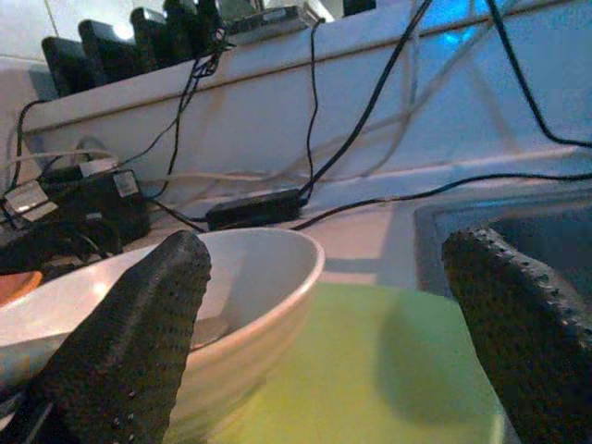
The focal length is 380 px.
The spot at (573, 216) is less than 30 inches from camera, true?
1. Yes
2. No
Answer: 1. Yes
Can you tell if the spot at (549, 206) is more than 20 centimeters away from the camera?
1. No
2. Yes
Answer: 2. Yes
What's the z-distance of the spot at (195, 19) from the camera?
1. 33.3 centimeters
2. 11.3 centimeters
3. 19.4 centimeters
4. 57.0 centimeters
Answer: 4. 57.0 centimeters
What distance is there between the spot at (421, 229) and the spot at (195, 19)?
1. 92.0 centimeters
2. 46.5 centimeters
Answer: 2. 46.5 centimeters
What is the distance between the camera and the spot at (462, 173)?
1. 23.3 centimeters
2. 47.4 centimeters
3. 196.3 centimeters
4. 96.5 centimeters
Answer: 2. 47.4 centimeters
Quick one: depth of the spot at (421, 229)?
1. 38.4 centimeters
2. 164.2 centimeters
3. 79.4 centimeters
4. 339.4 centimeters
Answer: 1. 38.4 centimeters
